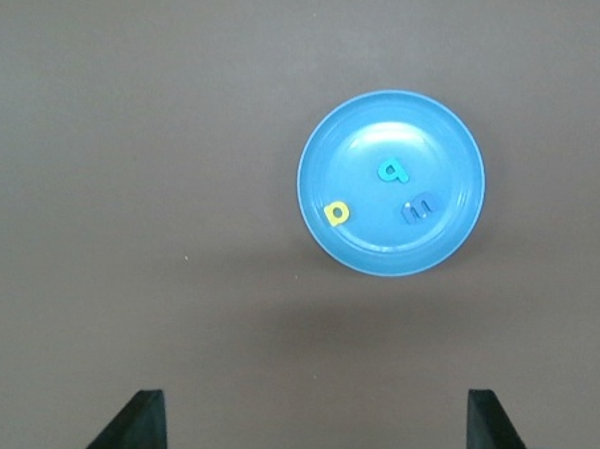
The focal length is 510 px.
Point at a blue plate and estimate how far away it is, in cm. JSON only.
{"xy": [391, 182], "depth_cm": 55.9}
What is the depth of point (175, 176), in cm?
56.6
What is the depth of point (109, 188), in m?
0.569
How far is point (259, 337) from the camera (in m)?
0.590
